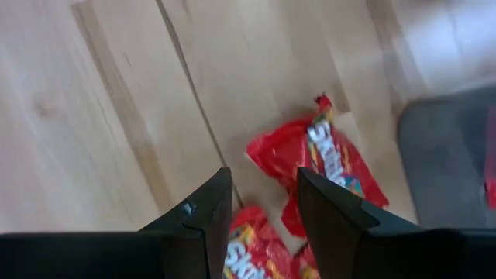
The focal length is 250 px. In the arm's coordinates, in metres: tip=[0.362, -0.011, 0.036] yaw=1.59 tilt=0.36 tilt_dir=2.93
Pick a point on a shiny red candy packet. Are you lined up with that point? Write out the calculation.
Shiny red candy packet: at (305, 143)
Going straight down, the gripper lands at: (261, 172)
Offset right in the picture ~ 0.024 m
Offset up in the picture ~ 0.016 m
Picture right, in the arm's axes = (cos(yaw), sin(yaw)) = (cos(1.59), sin(1.59)) = (-0.019, 1.000)
Picture up, in the arm's axes = (-sin(yaw), cos(yaw)) = (-1.000, -0.019)
Move = offset right * picture right + offset up * picture up = 0.024 * (-0.019, 1.000) + 0.016 * (-1.000, -0.019) = (-0.016, 0.024) m
Goal = tip + move = (0.362, -0.011) + (-0.016, 0.024) = (0.346, 0.013) m
Distance to move = sqrt((-0.016)**2 + 0.024**2) = 0.029 m
Lined up (within 0.02 m)? 0.029 >= 0.02, so no
